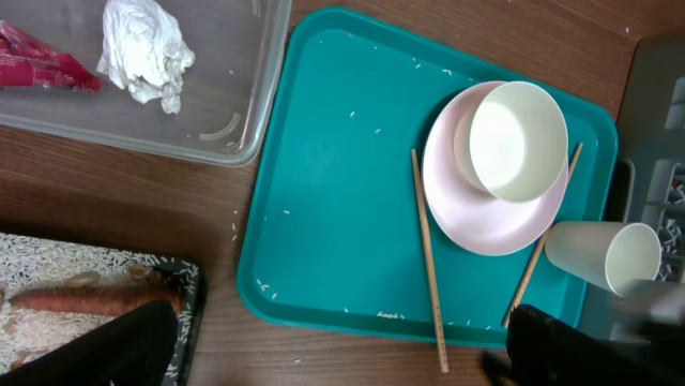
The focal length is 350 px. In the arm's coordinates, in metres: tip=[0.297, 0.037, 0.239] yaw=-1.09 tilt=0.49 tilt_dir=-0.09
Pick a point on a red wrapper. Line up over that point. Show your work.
Red wrapper: pixel (34, 65)
Where the gripper would land: (271, 216)
Offset right in the picture ≈ -0.170 m
Offset up in the picture ≈ 0.116 m
Picture right, in the arm's axes = (cos(yaw), sin(yaw)) = (cos(-1.09), sin(-1.09)) = (0.462, -0.887)
Picture up, in the arm's axes = (-sin(yaw), cos(yaw)) = (0.887, 0.462)
Move = offset right · picture right + offset up · picture up = -0.170 · (0.462, -0.887) + 0.116 · (0.887, 0.462) = (0.024, 0.204) m
New position = tip + move = (0.297, 0.037) + (0.024, 0.204) = (0.321, 0.241) m
Distance to move = √(0.024² + 0.204²) = 0.205 m
Already lined up (within 0.02 m)? 0.205 ≥ 0.02, so no
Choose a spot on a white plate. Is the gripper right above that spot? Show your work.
White plate: pixel (493, 226)
Where the gripper would land: (271, 216)
Offset right in the picture ≈ 0.247 m
Offset up in the picture ≈ -0.018 m
Picture right, in the arm's axes = (cos(yaw), sin(yaw)) = (cos(-1.09), sin(-1.09)) = (0.462, -0.887)
Picture up, in the arm's axes = (-sin(yaw), cos(yaw)) = (0.887, 0.462)
Move = offset right · picture right + offset up · picture up = 0.247 · (0.462, -0.887) + (-0.018) · (0.887, 0.462) = (0.098, -0.227) m
New position = tip + move = (0.297, 0.037) + (0.098, -0.227) = (0.395, -0.190) m
Distance to move = √(0.098² + (-0.227)²) = 0.247 m
Lined up (within 0.02 m)? 0.247 ≥ 0.02, so no
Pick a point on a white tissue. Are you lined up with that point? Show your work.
White tissue: pixel (146, 59)
Where the gripper would land: (271, 216)
Offset right in the picture ≈ -0.094 m
Offset up in the picture ≈ 0.124 m
Picture right, in the arm's axes = (cos(yaw), sin(yaw)) = (cos(-1.09), sin(-1.09)) = (0.462, -0.887)
Picture up, in the arm's axes = (-sin(yaw), cos(yaw)) = (0.887, 0.462)
Move = offset right · picture right + offset up · picture up = -0.094 · (0.462, -0.887) + 0.124 · (0.887, 0.462) = (0.067, 0.141) m
New position = tip + move = (0.297, 0.037) + (0.067, 0.141) = (0.364, 0.178) m
Distance to move = √(0.067² + 0.141²) = 0.156 m
Lined up (within 0.02 m)? 0.156 ≥ 0.02, so no
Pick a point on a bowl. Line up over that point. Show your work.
Bowl: pixel (510, 135)
Where the gripper would land: (271, 216)
Offset right in the picture ≈ 0.262 m
Offset up in the picture ≈ 0.085 m
Picture right, in the arm's axes = (cos(yaw), sin(yaw)) = (cos(-1.09), sin(-1.09)) = (0.462, -0.887)
Picture up, in the arm's axes = (-sin(yaw), cos(yaw)) = (0.887, 0.462)
Move = offset right · picture right + offset up · picture up = 0.262 · (0.462, -0.887) + 0.085 · (0.887, 0.462) = (0.196, -0.193) m
New position = tip + move = (0.297, 0.037) + (0.196, -0.193) = (0.493, -0.156) m
Distance to move = √(0.196² + (-0.193)²) = 0.275 m
Already lined up (within 0.02 m)? 0.275 ≥ 0.02, so no
